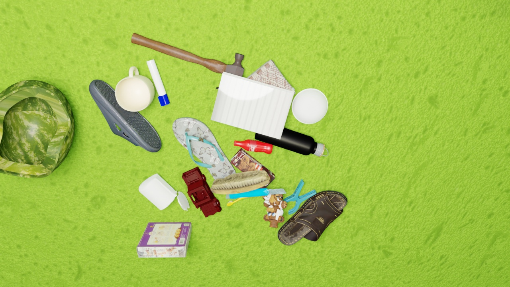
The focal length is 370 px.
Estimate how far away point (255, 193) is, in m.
1.162
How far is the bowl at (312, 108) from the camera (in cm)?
109.0
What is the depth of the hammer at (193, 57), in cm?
103.9
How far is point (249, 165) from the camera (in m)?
1.142
